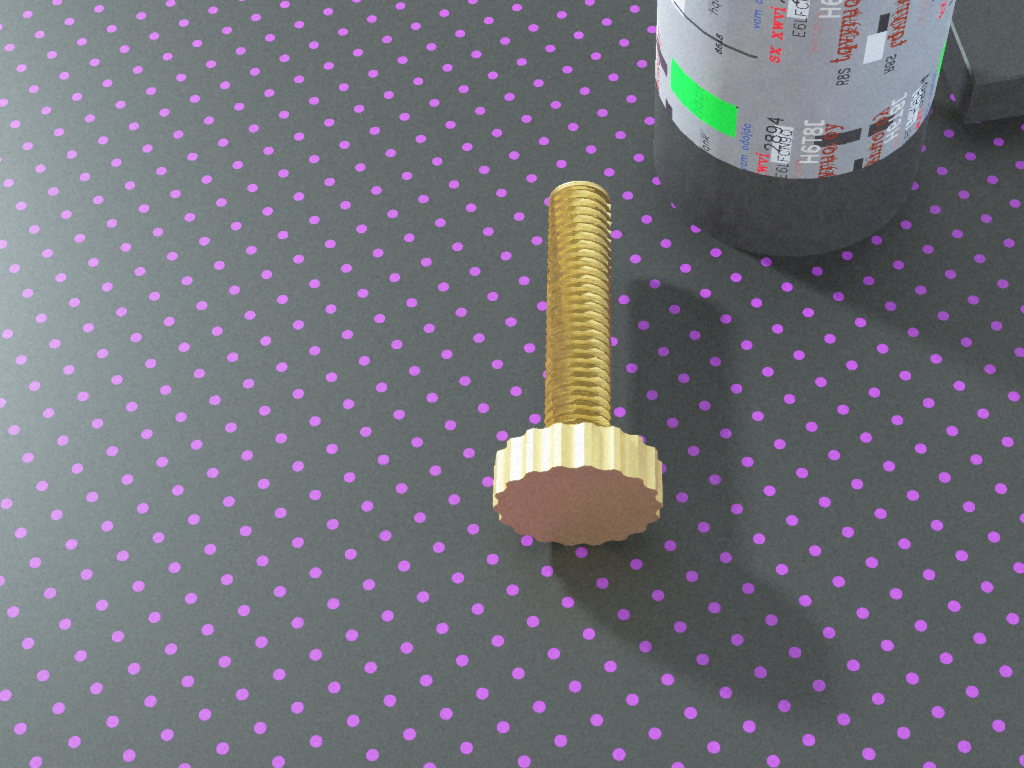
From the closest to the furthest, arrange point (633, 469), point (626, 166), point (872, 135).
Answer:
point (633, 469)
point (872, 135)
point (626, 166)

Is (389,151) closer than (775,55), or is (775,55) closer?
(775,55)

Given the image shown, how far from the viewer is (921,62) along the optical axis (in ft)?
1.720

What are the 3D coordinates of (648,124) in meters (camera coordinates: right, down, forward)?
(0.046, -0.088, 0.616)

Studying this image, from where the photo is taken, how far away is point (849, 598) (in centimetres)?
51.8

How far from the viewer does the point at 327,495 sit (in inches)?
21.43

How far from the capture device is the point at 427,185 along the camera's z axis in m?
0.606

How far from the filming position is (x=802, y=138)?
0.534 m

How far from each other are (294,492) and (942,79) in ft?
0.867

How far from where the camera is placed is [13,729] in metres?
0.509

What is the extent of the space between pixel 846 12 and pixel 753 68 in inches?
1.37

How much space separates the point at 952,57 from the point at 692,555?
0.668ft

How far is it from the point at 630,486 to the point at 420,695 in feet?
0.274

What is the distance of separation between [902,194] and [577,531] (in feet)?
0.528

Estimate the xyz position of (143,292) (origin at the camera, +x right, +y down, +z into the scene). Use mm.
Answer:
(-120, -30, 588)

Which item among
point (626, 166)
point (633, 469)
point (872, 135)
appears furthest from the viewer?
point (626, 166)

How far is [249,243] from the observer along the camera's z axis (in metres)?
0.596

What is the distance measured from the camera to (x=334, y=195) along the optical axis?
1.987 feet

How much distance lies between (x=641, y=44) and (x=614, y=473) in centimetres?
20.2

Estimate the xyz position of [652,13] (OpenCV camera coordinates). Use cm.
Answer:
(5.0, -13.2, 64.3)

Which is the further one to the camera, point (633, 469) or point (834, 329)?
point (834, 329)

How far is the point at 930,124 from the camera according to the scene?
610 millimetres

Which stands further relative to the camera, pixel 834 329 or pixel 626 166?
pixel 626 166
